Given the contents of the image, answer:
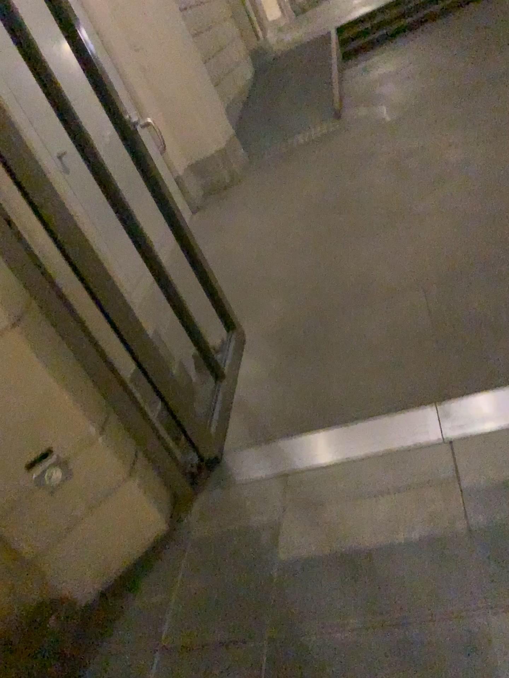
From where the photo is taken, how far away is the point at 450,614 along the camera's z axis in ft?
3.94

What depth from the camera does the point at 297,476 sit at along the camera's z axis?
175cm

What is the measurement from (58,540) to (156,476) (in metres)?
0.35

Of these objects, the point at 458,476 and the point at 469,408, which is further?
the point at 469,408

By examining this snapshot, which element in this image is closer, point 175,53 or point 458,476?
point 458,476

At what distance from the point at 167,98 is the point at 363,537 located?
13.6 feet

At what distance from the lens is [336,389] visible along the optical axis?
2.02 metres

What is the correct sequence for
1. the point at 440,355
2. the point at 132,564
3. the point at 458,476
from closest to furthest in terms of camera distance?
1. the point at 458,476
2. the point at 132,564
3. the point at 440,355

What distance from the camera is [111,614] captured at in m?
1.61

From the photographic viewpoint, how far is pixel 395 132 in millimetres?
4395

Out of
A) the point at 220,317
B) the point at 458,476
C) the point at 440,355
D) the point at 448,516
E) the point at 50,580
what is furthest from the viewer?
the point at 220,317

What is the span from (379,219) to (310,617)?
2.28 metres

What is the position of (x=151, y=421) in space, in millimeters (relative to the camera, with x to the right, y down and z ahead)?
(-355, 312, 1960)

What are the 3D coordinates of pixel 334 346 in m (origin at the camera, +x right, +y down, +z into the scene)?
(0.33, 0.06, 2.26)

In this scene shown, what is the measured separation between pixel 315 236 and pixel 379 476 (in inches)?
78.1

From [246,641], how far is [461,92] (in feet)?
14.9

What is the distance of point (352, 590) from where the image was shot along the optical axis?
4.42ft

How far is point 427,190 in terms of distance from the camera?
125 inches

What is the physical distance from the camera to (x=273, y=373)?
7.50 ft

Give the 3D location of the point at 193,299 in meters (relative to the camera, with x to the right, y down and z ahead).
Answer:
(-0.27, -0.15, 2.56)

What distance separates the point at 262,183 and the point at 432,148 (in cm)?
151

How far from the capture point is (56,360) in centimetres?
154

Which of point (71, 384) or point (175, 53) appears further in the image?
point (175, 53)
